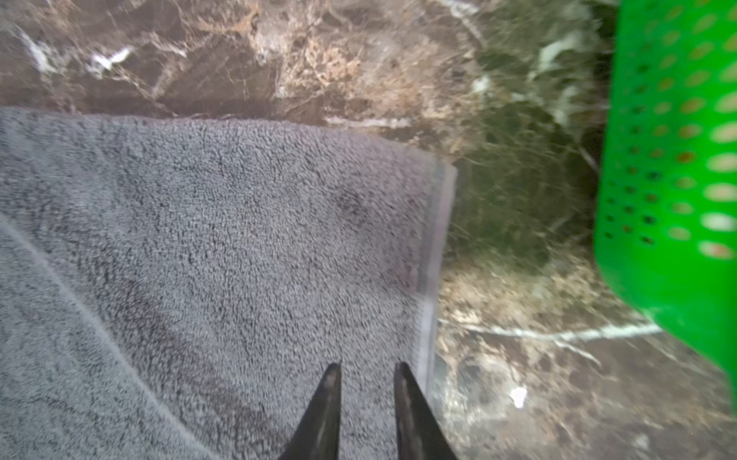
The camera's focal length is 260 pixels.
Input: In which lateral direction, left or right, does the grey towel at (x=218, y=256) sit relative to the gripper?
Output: left
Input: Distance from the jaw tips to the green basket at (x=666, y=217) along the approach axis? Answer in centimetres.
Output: 1.6
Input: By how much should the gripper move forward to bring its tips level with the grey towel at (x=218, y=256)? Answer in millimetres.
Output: 65
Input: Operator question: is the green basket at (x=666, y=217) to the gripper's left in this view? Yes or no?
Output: No
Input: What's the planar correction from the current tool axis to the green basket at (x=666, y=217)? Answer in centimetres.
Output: right by 10.1, up by 5.2
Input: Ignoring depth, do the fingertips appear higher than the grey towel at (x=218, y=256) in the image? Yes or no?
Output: No
